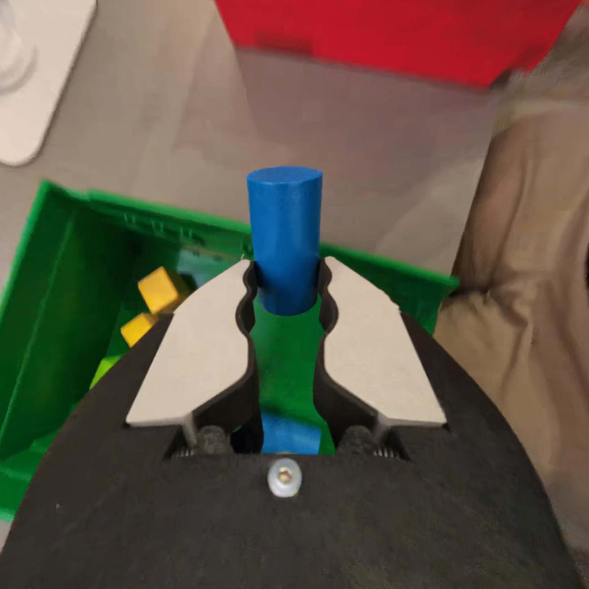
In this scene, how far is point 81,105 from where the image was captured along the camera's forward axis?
29.6cm

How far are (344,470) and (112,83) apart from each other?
1.376ft

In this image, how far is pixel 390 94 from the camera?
0.274 m

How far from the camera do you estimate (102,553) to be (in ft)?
0.137

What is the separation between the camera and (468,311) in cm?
31.2

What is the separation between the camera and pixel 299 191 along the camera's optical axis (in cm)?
9.9

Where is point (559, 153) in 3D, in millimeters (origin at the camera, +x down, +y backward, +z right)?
(-143, -282, 266)

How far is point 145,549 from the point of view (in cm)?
4.2

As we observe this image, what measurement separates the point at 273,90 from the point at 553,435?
1.355ft

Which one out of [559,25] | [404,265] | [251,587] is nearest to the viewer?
[251,587]

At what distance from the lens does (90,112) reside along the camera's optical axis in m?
0.295

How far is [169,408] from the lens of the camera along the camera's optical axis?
0.064 meters

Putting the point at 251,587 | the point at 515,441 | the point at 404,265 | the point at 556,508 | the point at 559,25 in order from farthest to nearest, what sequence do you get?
the point at 556,508
the point at 559,25
the point at 404,265
the point at 515,441
the point at 251,587

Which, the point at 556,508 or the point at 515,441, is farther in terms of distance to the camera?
the point at 556,508

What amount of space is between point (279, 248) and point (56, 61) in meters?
0.404

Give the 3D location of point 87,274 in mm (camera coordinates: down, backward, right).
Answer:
(-18, -234, -178)

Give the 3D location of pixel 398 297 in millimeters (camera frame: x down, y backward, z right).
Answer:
(2, -230, 84)

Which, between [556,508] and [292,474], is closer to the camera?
[292,474]

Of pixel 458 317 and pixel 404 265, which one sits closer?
pixel 404 265

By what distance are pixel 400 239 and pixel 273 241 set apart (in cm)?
19.4

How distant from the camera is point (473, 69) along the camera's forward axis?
0.814 ft

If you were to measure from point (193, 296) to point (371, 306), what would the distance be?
6.3 cm

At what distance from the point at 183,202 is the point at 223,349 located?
0.825 feet
